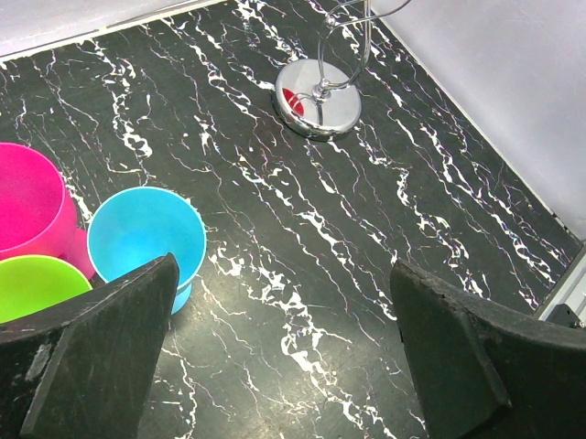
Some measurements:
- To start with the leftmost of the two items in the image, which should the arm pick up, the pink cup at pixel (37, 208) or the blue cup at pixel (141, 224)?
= the pink cup
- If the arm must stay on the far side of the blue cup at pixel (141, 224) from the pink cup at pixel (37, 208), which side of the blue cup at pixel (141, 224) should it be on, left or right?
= right
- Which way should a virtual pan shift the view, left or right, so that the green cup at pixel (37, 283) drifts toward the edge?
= right
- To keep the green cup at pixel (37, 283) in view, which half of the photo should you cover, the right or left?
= right
